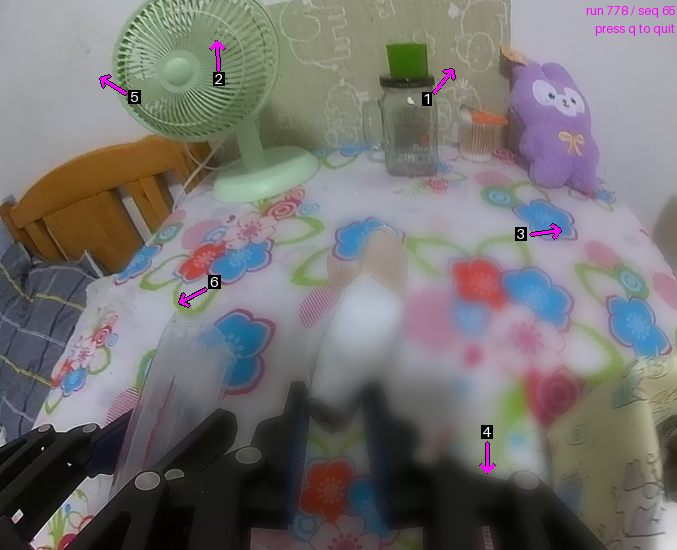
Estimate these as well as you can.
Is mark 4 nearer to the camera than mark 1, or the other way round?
Mark 4
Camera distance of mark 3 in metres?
0.312 m
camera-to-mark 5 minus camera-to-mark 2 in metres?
0.199 m
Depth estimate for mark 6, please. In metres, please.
0.308 m
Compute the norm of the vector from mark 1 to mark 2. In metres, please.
0.362 m
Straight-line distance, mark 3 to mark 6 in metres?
0.418 m
